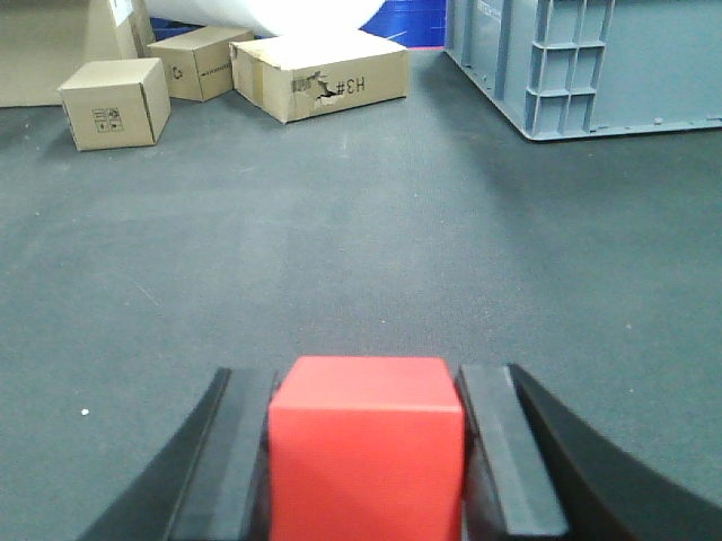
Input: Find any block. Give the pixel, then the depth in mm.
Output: x=368, y=462, 93 millimetres
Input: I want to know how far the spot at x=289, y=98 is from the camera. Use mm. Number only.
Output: 896
